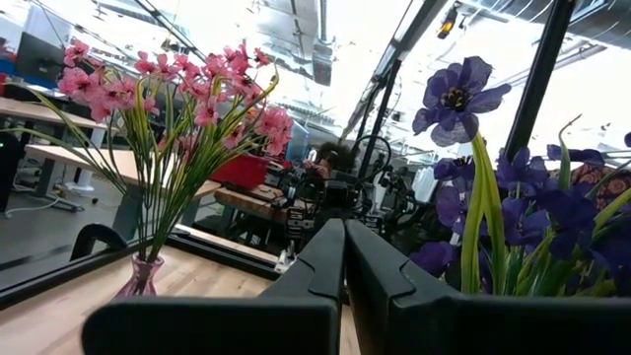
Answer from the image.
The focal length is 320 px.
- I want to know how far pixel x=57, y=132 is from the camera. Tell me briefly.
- Measured from the camera, pixel x=57, y=132 is 314.4cm away.
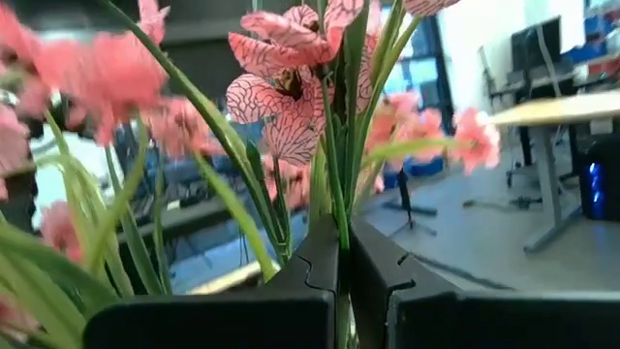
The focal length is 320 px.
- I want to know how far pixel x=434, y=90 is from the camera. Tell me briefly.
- Measured from the camera, pixel x=434, y=90 is 477.0cm away.
